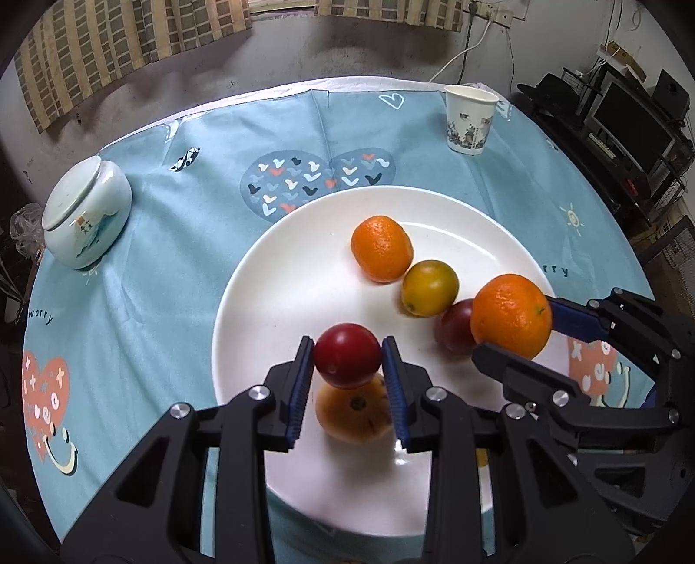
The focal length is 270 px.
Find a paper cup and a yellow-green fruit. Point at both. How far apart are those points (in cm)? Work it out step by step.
Paper cup: at (469, 106), depth ≈ 24.1 cm
Yellow-green fruit: at (430, 283), depth ≈ 16.5 cm
Difference in the image plane ≈ 21.9 cm
Depth difference = 24.1 - 16.5 = 7.6 cm
Total distance = √(difference in the image plane² + depth difference²) = √(21.9² + 7.6²) = 23.2 cm
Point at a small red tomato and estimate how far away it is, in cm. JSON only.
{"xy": [346, 353], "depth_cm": 10.5}
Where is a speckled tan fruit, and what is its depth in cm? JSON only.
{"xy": [355, 416], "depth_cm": 12.6}
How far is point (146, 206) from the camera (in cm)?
23.7
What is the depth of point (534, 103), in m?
0.728
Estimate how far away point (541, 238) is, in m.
0.234
